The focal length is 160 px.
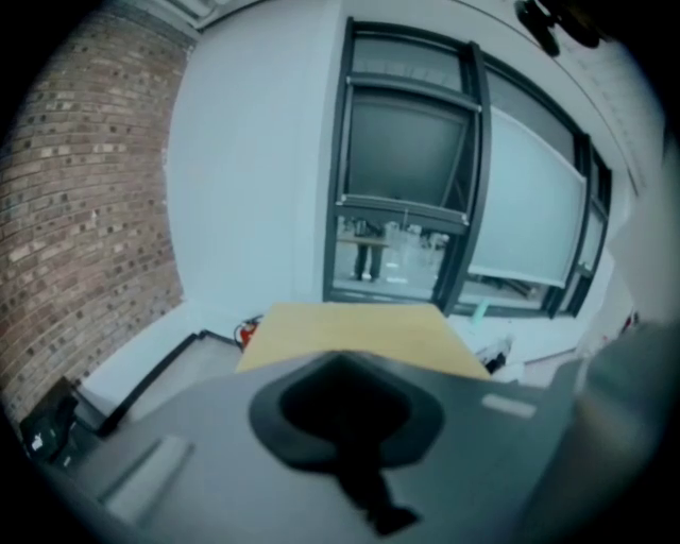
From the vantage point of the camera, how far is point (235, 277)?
31.34 inches

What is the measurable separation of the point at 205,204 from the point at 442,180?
4.813 feet

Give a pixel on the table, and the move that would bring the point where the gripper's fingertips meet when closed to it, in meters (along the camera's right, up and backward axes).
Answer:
(351,323), offset (0.020, -0.099, -0.351)

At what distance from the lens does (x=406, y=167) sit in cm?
93.3

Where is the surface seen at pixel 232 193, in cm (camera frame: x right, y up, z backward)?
(-51.7, 37.0, -62.6)

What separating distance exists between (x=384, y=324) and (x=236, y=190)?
2.737 feet

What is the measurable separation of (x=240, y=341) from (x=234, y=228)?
0.67 meters

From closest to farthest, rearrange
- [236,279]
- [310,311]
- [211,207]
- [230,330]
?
[310,311]
[211,207]
[236,279]
[230,330]

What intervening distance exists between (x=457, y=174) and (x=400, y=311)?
1047 millimetres

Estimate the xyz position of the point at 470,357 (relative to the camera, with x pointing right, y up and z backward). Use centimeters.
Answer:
(34.5, -23.0, -33.2)

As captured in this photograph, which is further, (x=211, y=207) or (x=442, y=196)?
(x=442, y=196)

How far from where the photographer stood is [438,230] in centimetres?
85.8

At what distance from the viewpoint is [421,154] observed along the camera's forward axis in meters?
0.88

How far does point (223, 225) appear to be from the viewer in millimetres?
687

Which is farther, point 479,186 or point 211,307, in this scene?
point 211,307

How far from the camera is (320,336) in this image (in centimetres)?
40.6

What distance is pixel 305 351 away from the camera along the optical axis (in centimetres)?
35.4

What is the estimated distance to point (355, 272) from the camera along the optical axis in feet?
7.49
